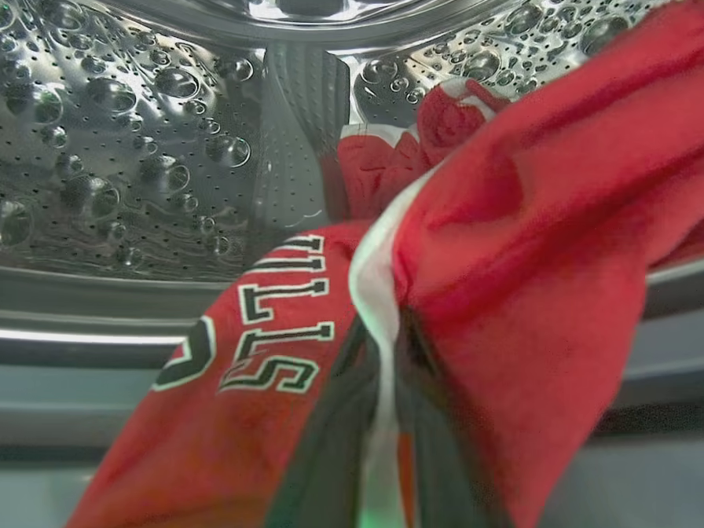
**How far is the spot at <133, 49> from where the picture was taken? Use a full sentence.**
The depth of the spot at <133, 49> is 266 millimetres.

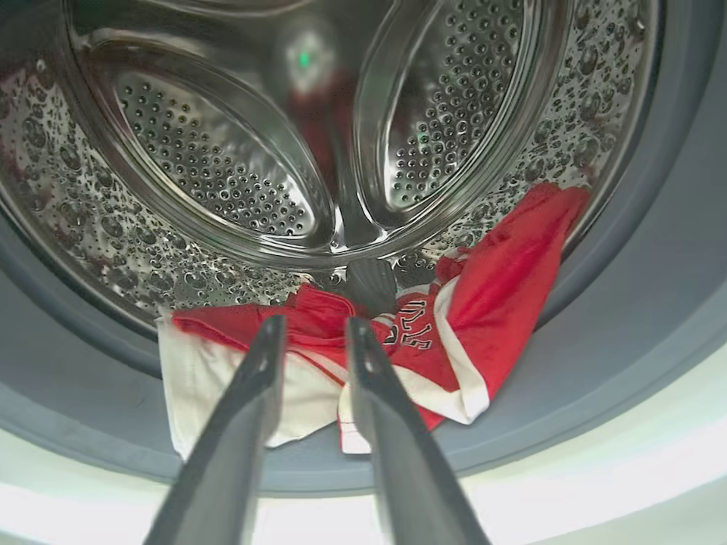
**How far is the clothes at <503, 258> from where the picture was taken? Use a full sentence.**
The depth of the clothes at <503, 258> is 223 millimetres.

